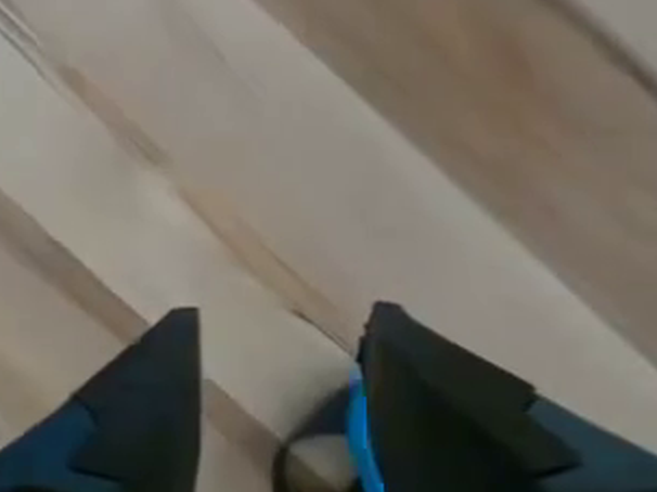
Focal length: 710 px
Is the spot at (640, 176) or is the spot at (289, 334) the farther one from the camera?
The spot at (289, 334).
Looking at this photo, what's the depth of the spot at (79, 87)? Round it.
0.17 m.
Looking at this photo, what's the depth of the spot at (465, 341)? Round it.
0.18 m.
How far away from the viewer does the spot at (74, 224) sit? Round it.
0.19 m.
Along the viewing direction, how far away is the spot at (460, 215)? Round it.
0.17 m.
